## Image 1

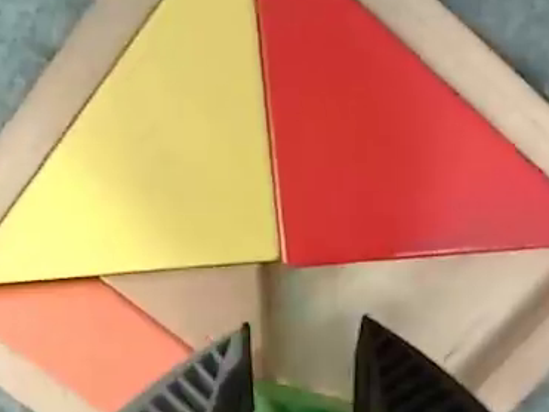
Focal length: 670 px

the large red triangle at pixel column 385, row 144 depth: 132 mm
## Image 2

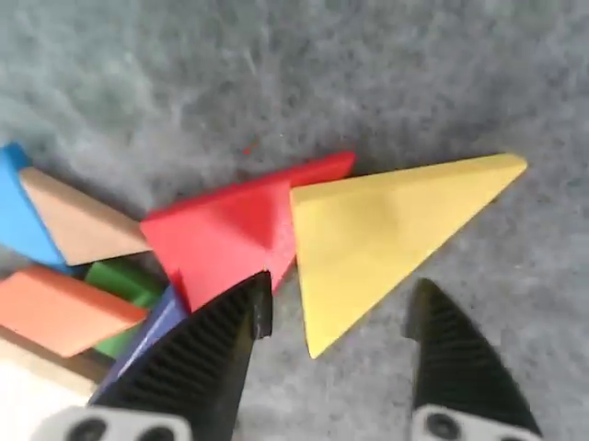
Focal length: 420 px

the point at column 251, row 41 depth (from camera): 119 mm
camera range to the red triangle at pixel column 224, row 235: 135 mm
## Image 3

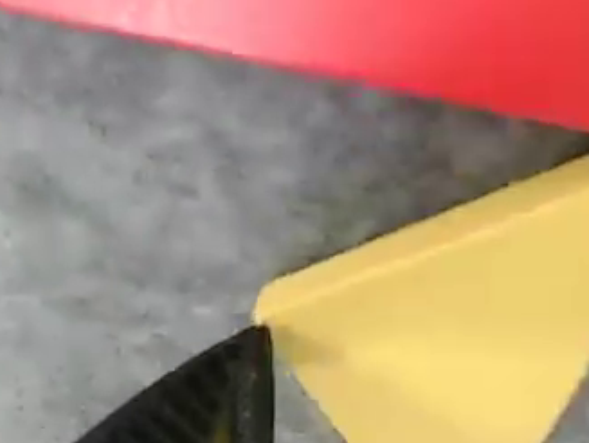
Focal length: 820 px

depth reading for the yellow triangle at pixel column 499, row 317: 108 mm
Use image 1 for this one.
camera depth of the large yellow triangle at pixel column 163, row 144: 133 mm
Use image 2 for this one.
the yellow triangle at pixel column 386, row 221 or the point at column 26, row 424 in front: The yellow triangle at pixel column 386, row 221
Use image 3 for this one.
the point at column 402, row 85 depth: 99 mm
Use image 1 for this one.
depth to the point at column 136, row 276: 144 mm
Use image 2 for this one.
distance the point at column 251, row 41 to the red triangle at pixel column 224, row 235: 59 mm
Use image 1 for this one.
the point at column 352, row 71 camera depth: 129 mm
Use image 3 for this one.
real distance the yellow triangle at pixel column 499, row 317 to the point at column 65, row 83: 68 mm
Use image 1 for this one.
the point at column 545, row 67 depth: 136 mm
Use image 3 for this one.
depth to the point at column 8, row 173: 126 mm
